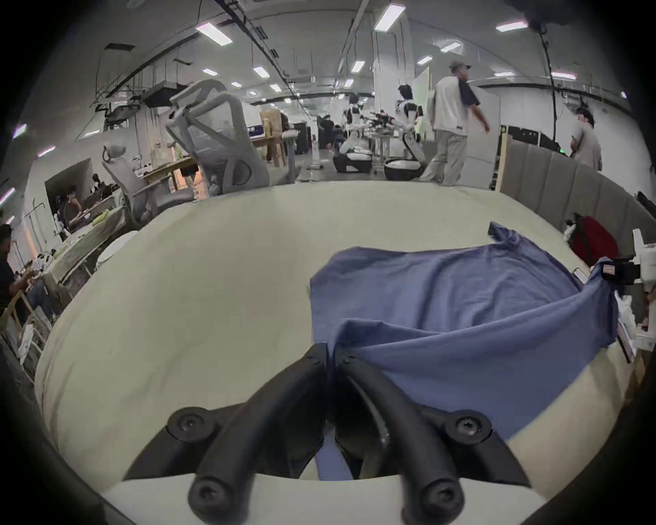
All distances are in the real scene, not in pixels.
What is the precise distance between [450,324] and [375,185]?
2.290ft

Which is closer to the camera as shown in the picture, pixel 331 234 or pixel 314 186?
pixel 331 234

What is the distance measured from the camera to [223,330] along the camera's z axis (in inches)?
9.08

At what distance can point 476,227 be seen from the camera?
448 millimetres

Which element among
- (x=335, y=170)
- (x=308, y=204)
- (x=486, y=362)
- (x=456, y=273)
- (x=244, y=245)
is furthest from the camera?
(x=335, y=170)

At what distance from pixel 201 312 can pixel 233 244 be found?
0.206 meters

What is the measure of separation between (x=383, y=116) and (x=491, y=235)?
7.998ft

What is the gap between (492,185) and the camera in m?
2.314

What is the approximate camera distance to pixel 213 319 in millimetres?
246

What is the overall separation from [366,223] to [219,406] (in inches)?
18.03

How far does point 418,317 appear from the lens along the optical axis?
229mm

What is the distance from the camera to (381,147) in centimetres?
318.4

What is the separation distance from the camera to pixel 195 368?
18.1 centimetres

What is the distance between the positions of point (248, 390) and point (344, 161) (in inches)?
140.08

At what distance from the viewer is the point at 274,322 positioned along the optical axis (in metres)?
0.241

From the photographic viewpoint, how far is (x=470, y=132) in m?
1.941

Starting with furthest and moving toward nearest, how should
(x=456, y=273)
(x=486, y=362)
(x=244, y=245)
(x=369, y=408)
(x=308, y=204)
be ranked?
(x=308, y=204)
(x=244, y=245)
(x=456, y=273)
(x=486, y=362)
(x=369, y=408)

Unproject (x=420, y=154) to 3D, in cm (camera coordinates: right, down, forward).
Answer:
(134.8, -159.3, 236.5)

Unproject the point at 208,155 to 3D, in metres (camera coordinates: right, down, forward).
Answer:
(-0.577, -0.517, 0.723)

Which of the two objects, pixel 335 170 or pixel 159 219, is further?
pixel 335 170

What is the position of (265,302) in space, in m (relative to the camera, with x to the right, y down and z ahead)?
(-0.093, 0.058, 0.272)

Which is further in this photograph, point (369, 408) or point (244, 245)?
point (244, 245)

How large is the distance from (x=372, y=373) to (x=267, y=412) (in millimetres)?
49
